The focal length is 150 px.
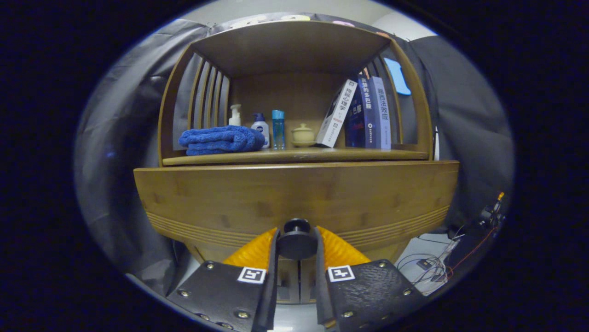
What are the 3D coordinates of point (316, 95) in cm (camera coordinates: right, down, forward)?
(7.6, -35.0, 52.1)

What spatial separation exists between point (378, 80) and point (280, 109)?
0.374 metres

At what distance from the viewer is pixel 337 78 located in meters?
0.501

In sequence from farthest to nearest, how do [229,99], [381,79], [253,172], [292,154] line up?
[229,99], [381,79], [292,154], [253,172]

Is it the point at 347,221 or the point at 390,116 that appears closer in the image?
the point at 347,221

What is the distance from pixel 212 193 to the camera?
14.1 cm

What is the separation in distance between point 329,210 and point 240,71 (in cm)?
63.1

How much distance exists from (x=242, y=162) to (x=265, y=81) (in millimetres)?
505

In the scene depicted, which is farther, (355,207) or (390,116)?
(390,116)

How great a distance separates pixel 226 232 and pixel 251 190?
7.3 centimetres

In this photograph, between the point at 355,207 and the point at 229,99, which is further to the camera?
the point at 229,99

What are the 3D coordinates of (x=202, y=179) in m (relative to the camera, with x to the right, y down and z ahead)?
(-0.101, 0.008, 0.137)

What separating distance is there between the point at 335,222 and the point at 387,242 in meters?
0.100

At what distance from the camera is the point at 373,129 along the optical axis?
0.369m

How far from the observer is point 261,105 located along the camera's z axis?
20.66 inches

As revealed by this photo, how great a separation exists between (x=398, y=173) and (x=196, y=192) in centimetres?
22.7

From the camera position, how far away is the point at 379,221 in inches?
6.06

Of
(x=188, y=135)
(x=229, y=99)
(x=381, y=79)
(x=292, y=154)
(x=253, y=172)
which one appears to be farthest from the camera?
(x=229, y=99)

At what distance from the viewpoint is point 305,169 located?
0.138 m

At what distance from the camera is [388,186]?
0.474 feet

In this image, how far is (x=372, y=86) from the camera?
1.083ft

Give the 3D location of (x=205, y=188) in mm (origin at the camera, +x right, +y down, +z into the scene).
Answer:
(-98, 20, 140)

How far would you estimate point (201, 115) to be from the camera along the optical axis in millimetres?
338
